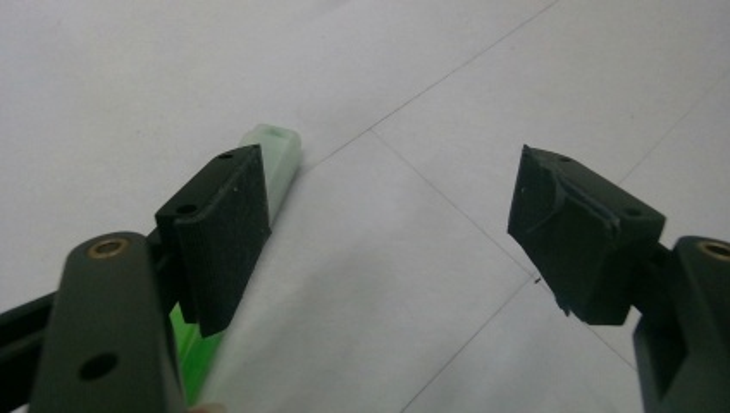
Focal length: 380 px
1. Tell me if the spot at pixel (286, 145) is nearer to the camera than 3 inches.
no
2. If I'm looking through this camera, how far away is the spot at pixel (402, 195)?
~6.1 inches
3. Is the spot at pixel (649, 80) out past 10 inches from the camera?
no
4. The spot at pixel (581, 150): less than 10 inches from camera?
yes
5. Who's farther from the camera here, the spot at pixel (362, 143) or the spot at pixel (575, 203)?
the spot at pixel (362, 143)
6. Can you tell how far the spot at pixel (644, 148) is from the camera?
~6.6 inches
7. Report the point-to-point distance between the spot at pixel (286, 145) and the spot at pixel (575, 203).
~4.2 inches
